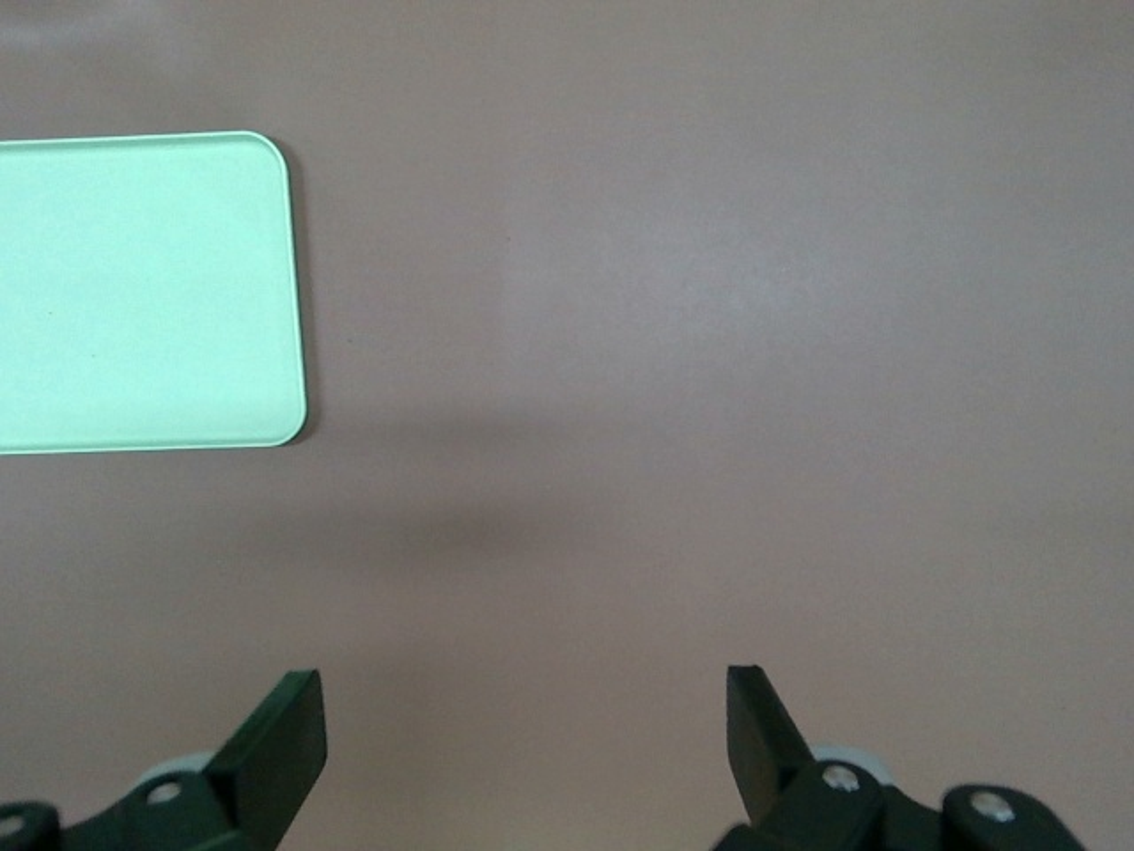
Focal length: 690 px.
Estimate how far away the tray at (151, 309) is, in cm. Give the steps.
Actual size ≈ 26.8 cm
Opposite edges: (143, 138), (153, 450)
Size in pixels = √((153 − 143)² + (450 − 138)²) = 312 px
Distance = focal length × actual size ÷ size in pixels = 690 × 26.8 ÷ 312 = 59.3 cm
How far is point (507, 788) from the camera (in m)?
0.64
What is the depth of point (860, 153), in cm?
56.0
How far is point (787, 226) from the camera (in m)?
0.57
